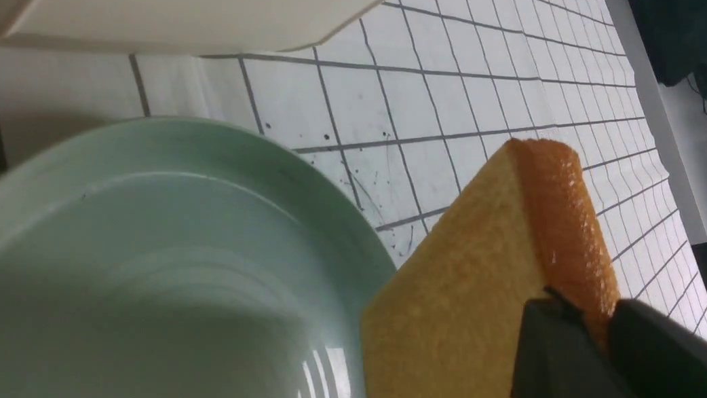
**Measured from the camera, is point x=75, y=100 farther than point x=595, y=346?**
Yes.

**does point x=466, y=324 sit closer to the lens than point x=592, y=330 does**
No.

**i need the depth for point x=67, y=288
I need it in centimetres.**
15.3cm.

